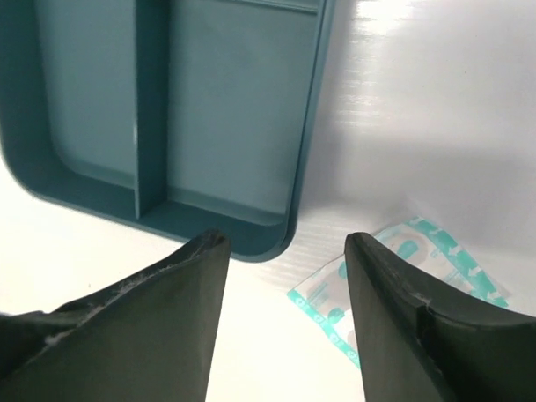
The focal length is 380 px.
Question: Operator question: is the divided blue-teal tray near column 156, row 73 on the right of the gripper? True or false?
Answer: false

Question: Please report the distance between the lens and the divided blue-teal tray. Answer in meters.
Answer: 0.170 metres

Question: Tell me whether the teal-printed plaster packet is left or right of the end effector.
Answer: right

Question: By how much should the gripper move forward to bring its tips level with the teal-printed plaster packet (meters)?
Answer: 0.013 metres

